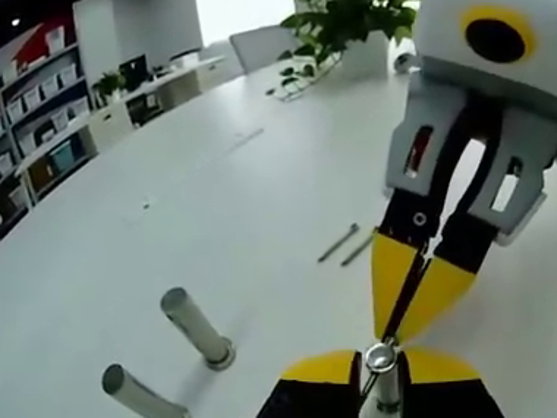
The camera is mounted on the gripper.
Question: Checking: how far is the spot at (205, 129) from my camera right now?
1. 464 mm
2. 954 mm
3. 665 mm
4. 323 mm
Answer: 3

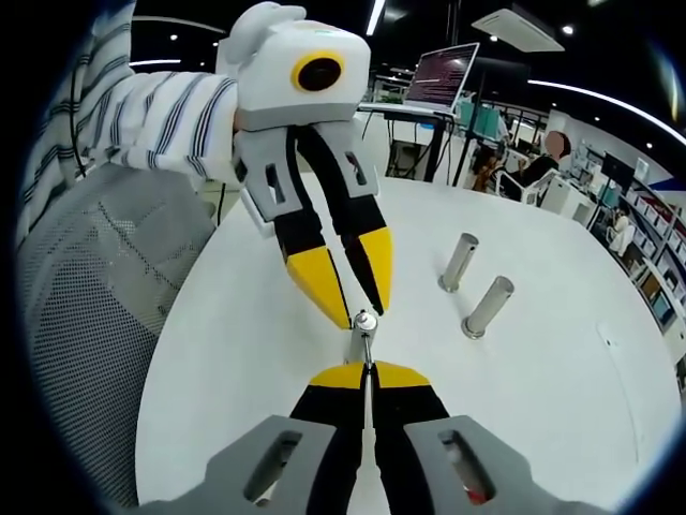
Question: Checking: how far is the spot at (239, 413) from my camera right now?
1. 73 mm
2. 185 mm
3. 294 mm
4. 116 mm
Answer: 4

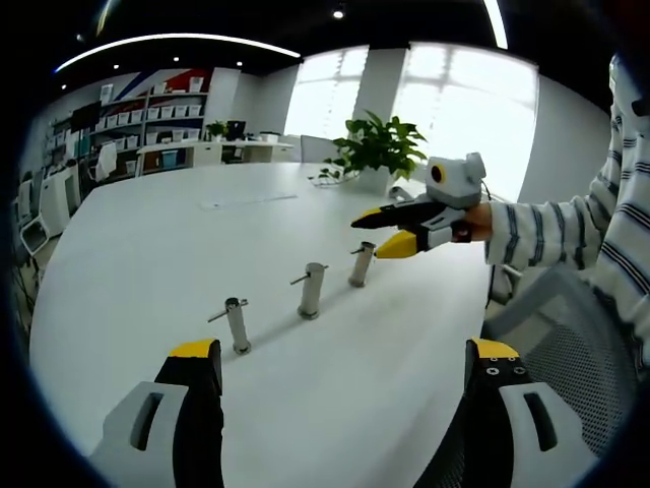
Question: Checking: how far is the spot at (316, 184) from my camera right now?
1. 452 mm
2. 825 mm
Answer: 2

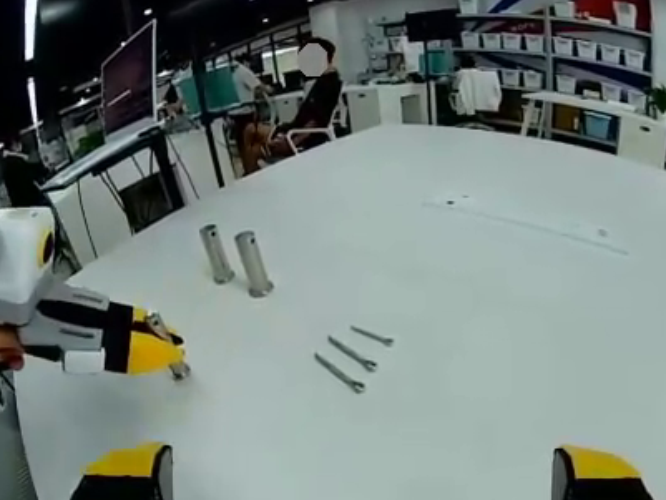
Question: Checking: how far is the spot at (148, 480) from my camera right now?
1. 71 mm
2. 344 mm
3. 156 mm
Answer: 1

